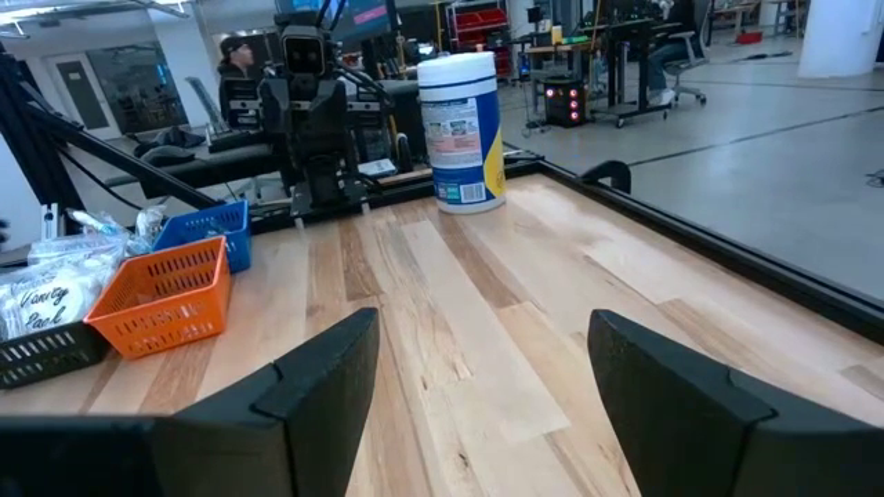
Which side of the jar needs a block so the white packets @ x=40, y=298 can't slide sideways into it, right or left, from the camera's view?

left

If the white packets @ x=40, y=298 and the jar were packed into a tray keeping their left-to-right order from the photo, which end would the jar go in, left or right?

right

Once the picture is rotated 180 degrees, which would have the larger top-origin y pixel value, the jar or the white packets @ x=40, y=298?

the jar

